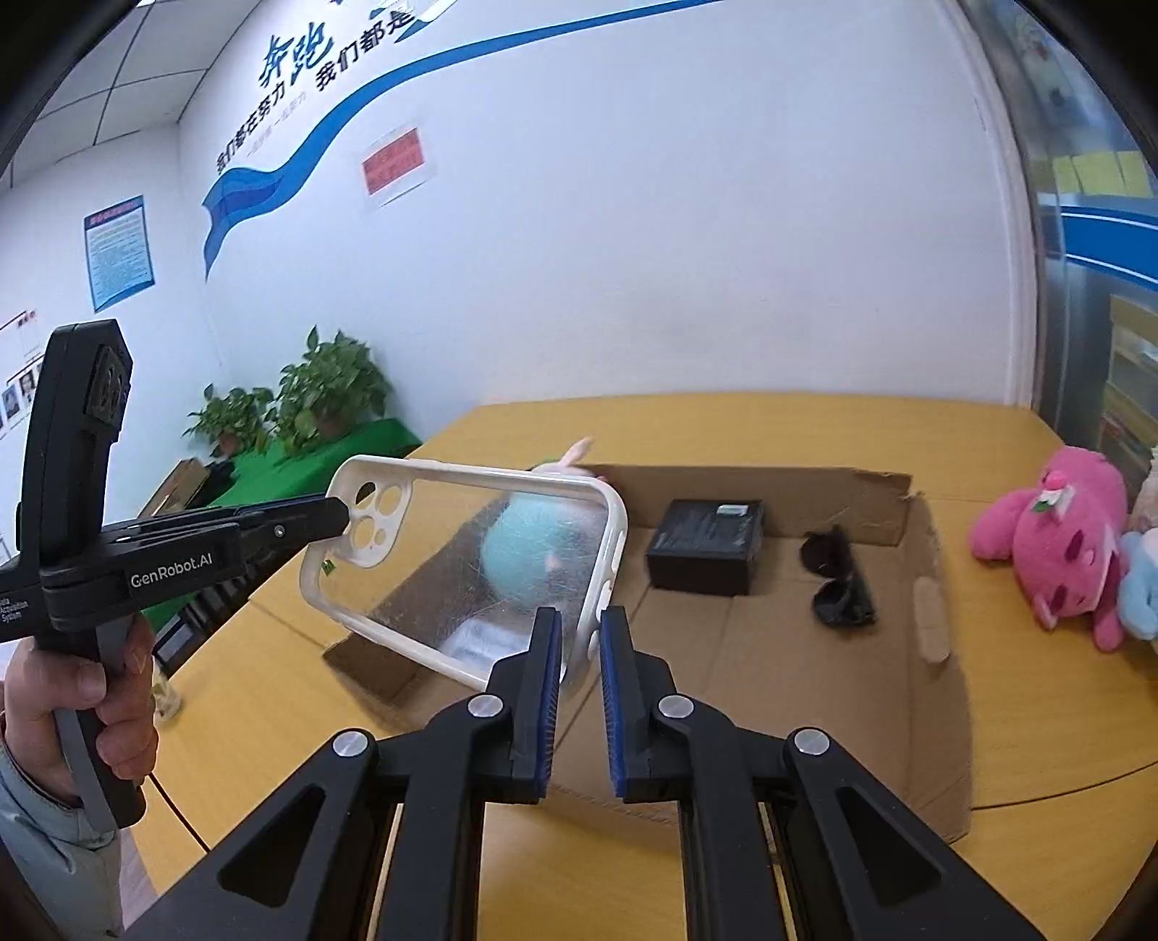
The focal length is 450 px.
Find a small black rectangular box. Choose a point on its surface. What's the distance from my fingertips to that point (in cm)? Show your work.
Where the fingertips would meet: at (582, 625), depth ≈ 12.9 cm
Small black rectangular box: at (706, 546), depth ≈ 38.8 cm
Forward = object depth - fingertip depth = 38.8 - 12.9 = 25.9 cm
Right of the fingertips ≈ 11.3 cm
Down from the fingertips ≈ 0.2 cm
Distance = √(forward² + right² + down²) = √(25.9² + 11.3² + 0.2²) = 28.3 cm
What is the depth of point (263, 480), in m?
1.136
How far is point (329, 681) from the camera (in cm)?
39.4
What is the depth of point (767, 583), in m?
0.388
